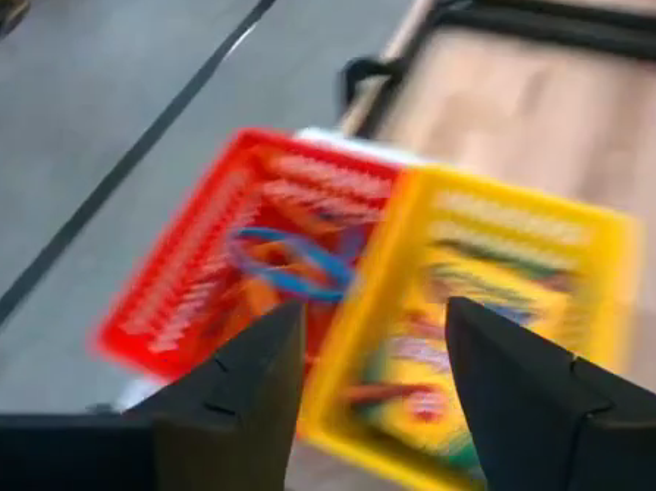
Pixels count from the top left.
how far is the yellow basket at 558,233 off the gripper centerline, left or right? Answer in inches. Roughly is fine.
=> right 4
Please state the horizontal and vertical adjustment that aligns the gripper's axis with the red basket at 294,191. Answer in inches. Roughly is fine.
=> left 1 and down 1
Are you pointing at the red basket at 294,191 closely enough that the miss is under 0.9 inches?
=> no
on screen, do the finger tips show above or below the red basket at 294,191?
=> below
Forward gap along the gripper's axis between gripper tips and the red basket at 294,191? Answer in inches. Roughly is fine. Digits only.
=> 8
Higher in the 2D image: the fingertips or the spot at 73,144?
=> the spot at 73,144
